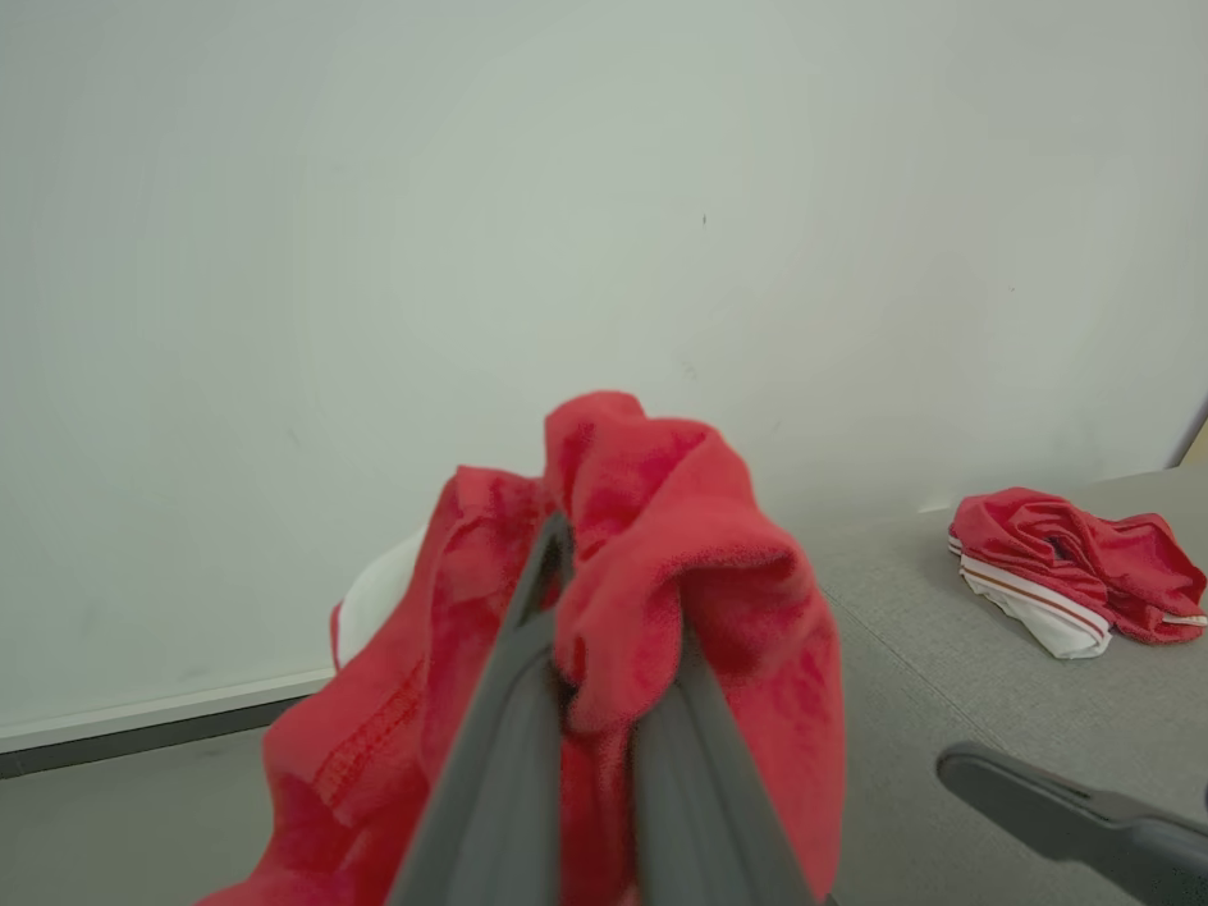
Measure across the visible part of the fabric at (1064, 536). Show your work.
Actual size ≈ 19.5 cm
Endpoints: (981, 495), (1197, 603)
Apparent size = √((1197 − 981)² + (603 − 495)²) = 241 px
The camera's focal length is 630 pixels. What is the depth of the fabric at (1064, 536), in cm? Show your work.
Depth = focal length × actual size ÷ apparent size = 630 × 19.5 ÷ 241 = 51.0 cm
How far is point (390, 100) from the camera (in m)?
0.51
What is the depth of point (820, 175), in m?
0.69
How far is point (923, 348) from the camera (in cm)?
89.2
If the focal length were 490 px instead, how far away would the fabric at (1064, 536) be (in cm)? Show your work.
Depth = focal length × actual size ÷ apparent size = 490 × 19.5 ÷ 241 = 39.6 cm
